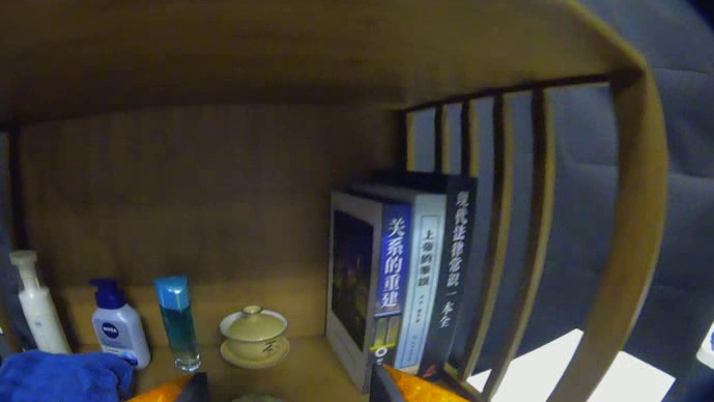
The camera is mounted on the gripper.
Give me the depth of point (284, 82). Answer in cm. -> 30.7 centimetres
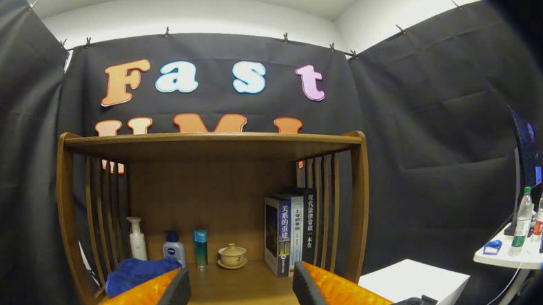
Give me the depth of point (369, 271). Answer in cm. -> 117.0 centimetres
